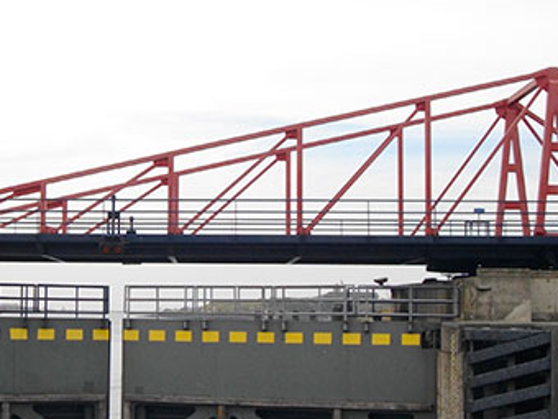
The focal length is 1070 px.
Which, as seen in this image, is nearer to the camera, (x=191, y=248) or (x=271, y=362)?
(x=271, y=362)

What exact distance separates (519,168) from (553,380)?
20.2 m

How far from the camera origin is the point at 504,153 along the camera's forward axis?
43432 mm

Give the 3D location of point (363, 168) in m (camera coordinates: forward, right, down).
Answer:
(42.69, 3.29, -1.60)

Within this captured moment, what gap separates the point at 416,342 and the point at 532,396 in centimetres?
557

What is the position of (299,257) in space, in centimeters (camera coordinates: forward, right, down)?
(3805, 70, 170)

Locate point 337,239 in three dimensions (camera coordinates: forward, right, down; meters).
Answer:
(36.84, 1.96, 1.02)

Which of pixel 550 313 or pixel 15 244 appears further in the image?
pixel 15 244

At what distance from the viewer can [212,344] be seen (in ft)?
98.0

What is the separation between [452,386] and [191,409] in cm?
757

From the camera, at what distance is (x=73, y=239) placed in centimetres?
3596

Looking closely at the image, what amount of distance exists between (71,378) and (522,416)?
12.7m

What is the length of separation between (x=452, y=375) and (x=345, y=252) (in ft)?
35.7

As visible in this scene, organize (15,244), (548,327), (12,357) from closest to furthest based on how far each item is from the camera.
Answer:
(548,327) < (12,357) < (15,244)

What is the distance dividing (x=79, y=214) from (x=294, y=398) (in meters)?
12.3

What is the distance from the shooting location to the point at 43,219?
38237 mm

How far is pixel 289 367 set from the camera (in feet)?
97.3

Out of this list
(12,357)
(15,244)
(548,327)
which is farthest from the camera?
(15,244)

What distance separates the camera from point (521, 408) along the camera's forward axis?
2607 centimetres

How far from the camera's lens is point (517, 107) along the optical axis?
44.7 meters

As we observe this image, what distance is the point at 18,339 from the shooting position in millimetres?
29690

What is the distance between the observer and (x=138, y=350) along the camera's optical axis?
30183mm

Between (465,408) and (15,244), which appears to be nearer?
(465,408)
